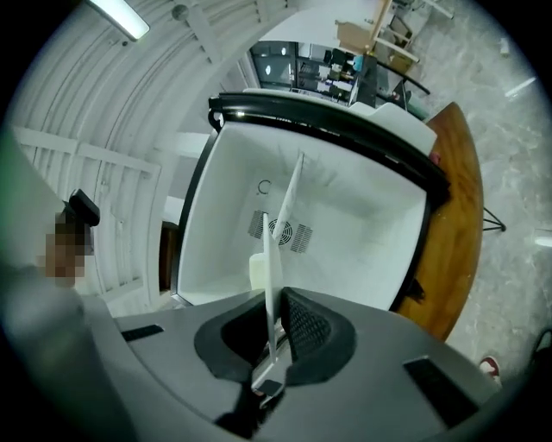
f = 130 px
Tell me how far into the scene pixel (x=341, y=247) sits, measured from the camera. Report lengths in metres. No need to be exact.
0.40

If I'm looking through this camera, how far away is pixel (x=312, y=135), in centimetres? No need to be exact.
22

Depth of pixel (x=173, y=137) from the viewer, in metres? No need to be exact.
1.36

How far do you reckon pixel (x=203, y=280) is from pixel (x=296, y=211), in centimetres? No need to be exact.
34

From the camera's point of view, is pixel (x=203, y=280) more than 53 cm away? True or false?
false

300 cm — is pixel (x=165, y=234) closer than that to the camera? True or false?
true

